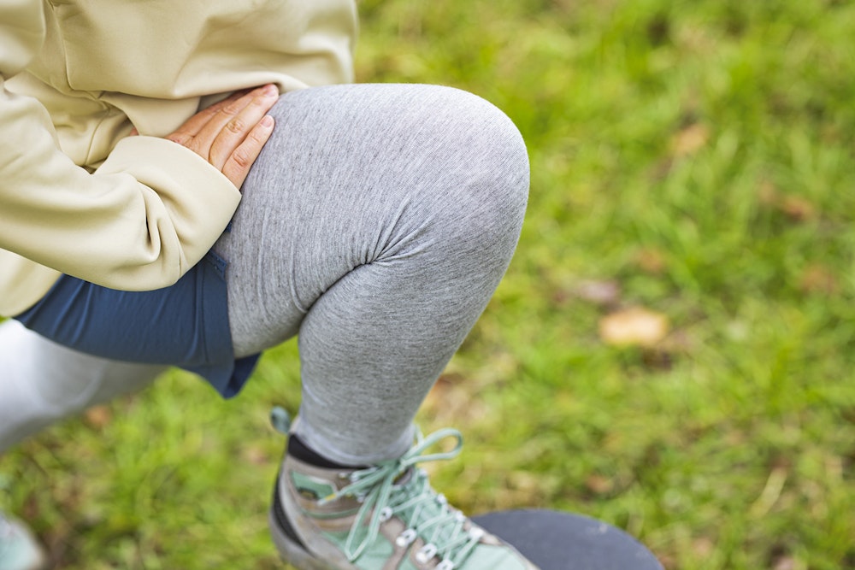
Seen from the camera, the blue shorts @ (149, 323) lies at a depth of 1.44 meters.
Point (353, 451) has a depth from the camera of 1.57 meters.
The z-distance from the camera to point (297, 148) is 1.38 meters.
